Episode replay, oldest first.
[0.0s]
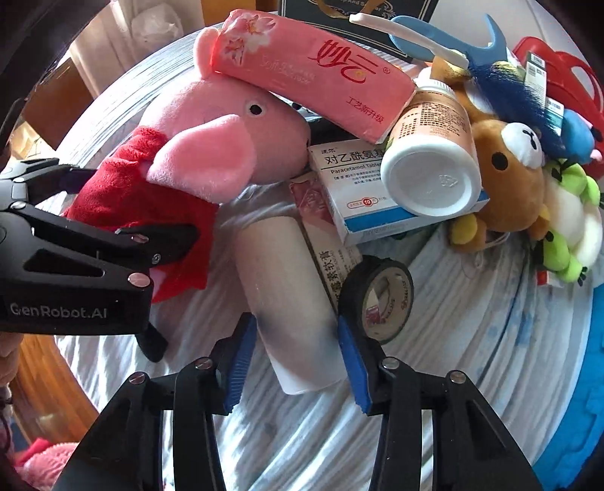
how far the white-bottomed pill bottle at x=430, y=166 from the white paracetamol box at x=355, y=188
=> roughly 1.9 in
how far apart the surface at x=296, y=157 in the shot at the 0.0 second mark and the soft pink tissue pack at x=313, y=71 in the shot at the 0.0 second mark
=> roughly 2.2 in
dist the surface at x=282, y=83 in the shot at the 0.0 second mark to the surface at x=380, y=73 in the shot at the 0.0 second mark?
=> roughly 1.8 in
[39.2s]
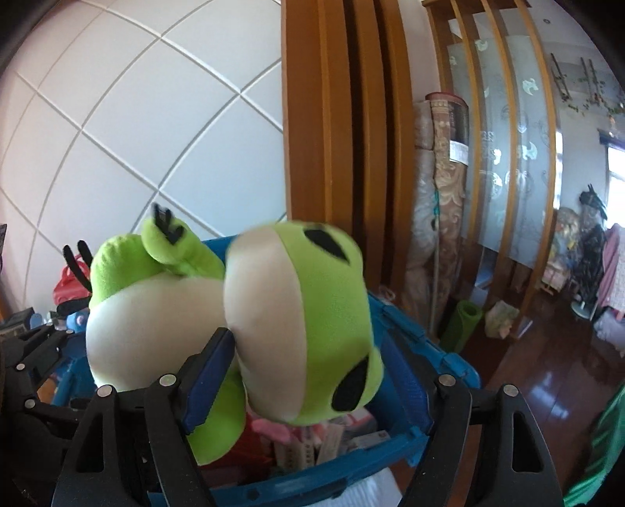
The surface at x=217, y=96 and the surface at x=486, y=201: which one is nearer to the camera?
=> the surface at x=217, y=96
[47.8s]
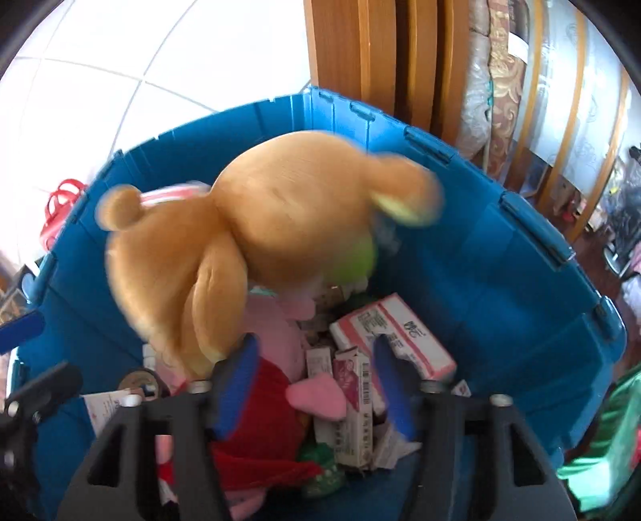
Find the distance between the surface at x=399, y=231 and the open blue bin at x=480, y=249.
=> roughly 4.5 in
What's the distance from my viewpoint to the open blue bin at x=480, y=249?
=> roughly 6.9 in
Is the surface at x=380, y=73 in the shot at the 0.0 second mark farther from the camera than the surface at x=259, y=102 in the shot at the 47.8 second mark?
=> no
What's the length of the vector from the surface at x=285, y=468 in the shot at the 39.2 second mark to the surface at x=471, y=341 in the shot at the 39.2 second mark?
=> roughly 54.2 in
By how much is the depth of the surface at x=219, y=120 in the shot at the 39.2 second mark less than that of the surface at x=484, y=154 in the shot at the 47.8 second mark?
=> 4.4 in
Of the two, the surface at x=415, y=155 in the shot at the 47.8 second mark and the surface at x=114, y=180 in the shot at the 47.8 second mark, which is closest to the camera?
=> the surface at x=415, y=155 in the shot at the 47.8 second mark
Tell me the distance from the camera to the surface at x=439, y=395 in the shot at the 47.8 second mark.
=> roughly 2.7 in
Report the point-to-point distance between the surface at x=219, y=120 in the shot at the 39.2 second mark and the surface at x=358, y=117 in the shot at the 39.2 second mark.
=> roughly 19.7 in
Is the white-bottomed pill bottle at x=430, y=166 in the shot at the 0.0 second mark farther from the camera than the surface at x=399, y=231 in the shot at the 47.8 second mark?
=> no
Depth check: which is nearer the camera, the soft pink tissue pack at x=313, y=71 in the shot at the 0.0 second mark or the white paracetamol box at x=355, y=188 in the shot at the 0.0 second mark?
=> the soft pink tissue pack
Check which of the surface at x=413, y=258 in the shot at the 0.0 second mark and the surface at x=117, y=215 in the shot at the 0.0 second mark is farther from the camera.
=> the surface at x=413, y=258 in the shot at the 0.0 second mark
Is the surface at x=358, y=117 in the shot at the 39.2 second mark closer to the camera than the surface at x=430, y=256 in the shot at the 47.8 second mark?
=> no
